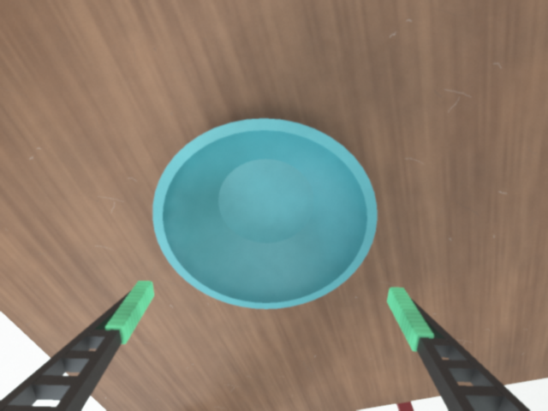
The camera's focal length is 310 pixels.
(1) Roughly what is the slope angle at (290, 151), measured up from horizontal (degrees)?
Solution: 41°
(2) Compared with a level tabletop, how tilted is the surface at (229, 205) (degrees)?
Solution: 0°
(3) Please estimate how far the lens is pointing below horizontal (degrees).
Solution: 61°
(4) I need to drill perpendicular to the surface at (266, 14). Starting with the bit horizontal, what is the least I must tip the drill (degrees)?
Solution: 90°
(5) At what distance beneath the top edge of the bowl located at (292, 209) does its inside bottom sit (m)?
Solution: 0.026 m
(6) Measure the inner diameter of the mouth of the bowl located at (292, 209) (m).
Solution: 0.096 m
